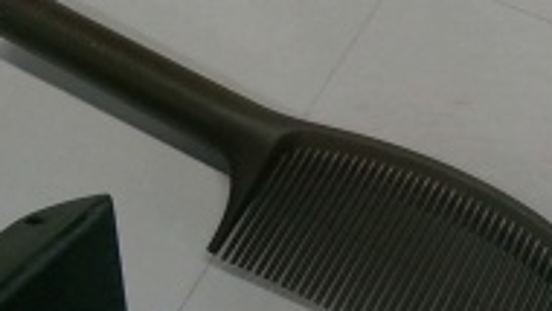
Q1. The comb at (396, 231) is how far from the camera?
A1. Its depth is about 174 millimeters.

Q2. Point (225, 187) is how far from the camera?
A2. Its depth is about 196 millimeters.

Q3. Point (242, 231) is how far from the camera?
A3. Its depth is about 185 millimeters.

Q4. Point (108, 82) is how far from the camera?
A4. Its depth is about 206 millimeters.

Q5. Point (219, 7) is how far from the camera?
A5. Its depth is about 225 millimeters.

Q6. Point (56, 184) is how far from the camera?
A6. Its depth is about 209 millimeters.

